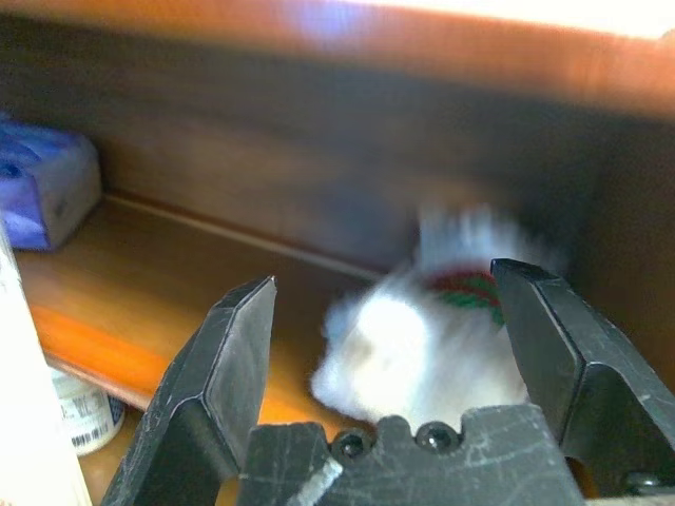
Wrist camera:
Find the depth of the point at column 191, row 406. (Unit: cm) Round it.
Approximately 7 cm.
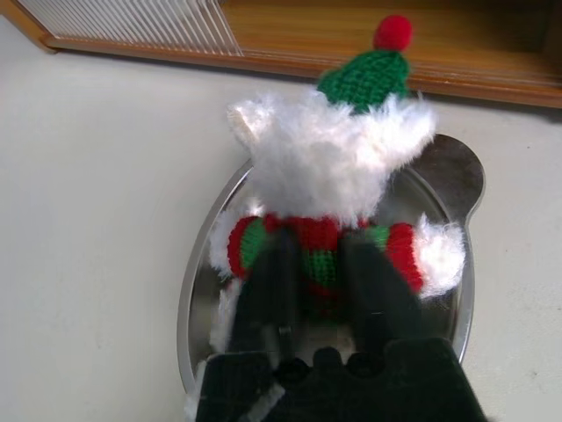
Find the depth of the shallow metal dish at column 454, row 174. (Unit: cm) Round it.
Approximately 14 cm.
